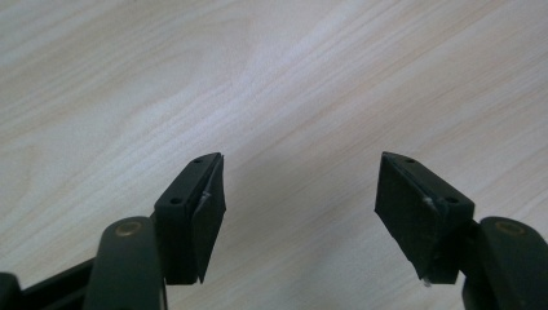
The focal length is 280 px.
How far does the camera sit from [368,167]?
0.505 ft

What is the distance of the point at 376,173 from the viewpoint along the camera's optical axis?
155mm

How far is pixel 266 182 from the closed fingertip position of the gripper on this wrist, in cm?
3.8

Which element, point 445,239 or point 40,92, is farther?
point 40,92

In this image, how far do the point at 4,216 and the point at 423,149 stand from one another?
0.720ft

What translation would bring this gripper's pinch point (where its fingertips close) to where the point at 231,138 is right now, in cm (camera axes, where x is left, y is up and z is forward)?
(3.2, 1.6, 3.3)

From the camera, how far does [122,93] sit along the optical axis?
14.1 centimetres

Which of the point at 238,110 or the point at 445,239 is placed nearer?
the point at 445,239

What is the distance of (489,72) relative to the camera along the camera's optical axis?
0.159 m

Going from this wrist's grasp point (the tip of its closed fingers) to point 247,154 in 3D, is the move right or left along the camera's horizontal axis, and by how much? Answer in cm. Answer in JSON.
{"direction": "left", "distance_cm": 2.4}

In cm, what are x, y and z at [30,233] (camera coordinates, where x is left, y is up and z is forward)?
(12.1, -3.9, 13.8)

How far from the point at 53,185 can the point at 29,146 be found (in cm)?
2.2

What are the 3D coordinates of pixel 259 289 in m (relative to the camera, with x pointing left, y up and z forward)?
(0.008, -0.072, 0.150)

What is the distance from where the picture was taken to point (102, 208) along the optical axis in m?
0.141

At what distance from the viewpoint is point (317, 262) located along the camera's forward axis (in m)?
0.152

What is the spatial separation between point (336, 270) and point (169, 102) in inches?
4.96

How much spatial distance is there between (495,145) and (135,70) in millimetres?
202

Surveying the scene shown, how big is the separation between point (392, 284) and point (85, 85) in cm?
19.4

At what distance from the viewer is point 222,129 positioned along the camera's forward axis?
146 millimetres

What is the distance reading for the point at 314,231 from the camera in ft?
0.498

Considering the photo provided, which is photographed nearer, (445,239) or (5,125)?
(445,239)

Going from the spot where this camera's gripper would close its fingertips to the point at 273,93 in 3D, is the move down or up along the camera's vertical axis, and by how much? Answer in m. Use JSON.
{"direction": "up", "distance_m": 0.040}

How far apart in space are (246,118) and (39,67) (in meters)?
0.104

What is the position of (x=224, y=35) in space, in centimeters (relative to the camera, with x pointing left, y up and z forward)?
(2.6, 6.2, 14.5)

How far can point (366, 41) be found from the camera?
0.499 feet
